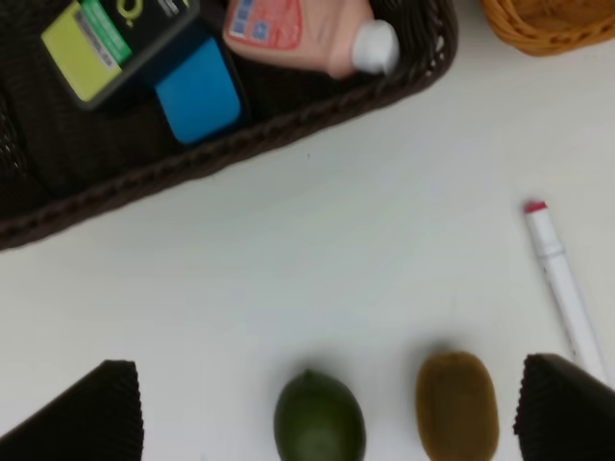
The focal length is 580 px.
How big is the sideways gap from the hand to the white-pink marker seen at (550, 249), and which way in cm? A rough figure will do.
=> right by 16 cm
The brown kiwi seen at (455, 394): lateral and vertical shift needed to align the TCP in cm? A rough figure will do.
=> right by 9 cm / down by 16 cm
Determine the axial distance between the fingertips and the bottle seen at (333, 37). [cm] A rough figure will do.
=> 22 cm
How far does the hand have to reach forward to get level with the brown kiwi seen at (455, 394) in cm? A rough figure will do.
=> 19 cm
If the jaws kept going straight ahead, would they pass within 2 cm of the bottle seen at (333, 37)? Reply YES or NO.
=> NO
